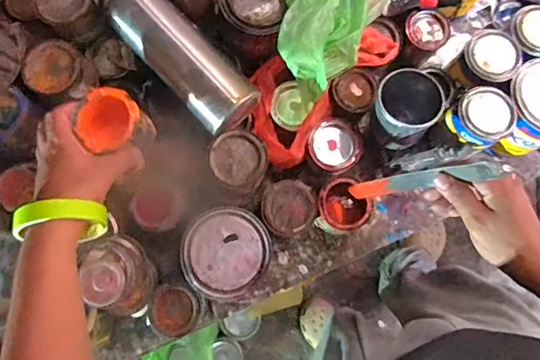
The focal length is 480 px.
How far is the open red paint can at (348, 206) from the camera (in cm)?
67.0
